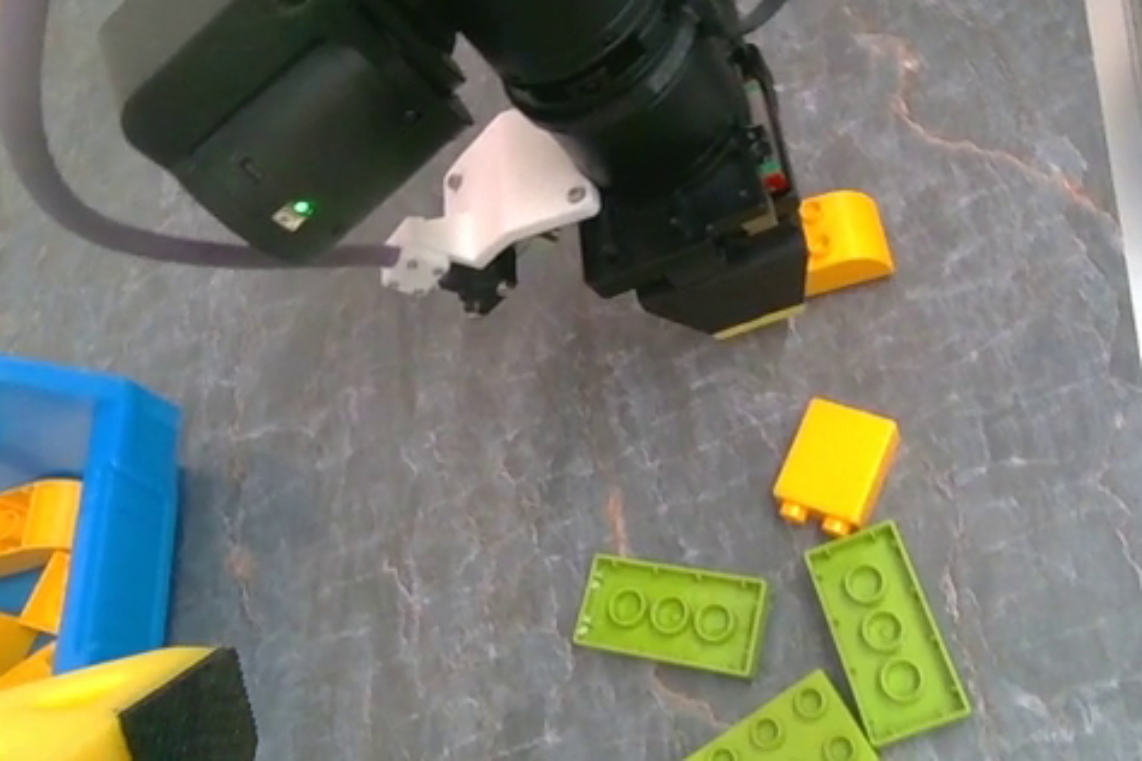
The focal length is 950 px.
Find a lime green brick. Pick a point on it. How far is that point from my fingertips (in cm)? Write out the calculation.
Where the fingertips would meet: pixel (706, 694), depth ≈ 9.4 cm
Lime green brick: pixel (661, 612), depth ≈ 32.6 cm
Ahead = object depth - fingertip depth = 32.6 - 9.4 = 23.2 cm
Right of the fingertips ≈ -1.3 cm
Down from the fingertips ≈ 5.8 cm
Distance = √(ahead² + right² + down²) = √(23.2² + (-1.3)² + 5.8²) = 23.9 cm
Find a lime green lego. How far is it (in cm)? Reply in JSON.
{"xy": [798, 750], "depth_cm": 28.3}
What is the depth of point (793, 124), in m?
0.421
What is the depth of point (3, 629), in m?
0.391
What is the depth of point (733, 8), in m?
0.314
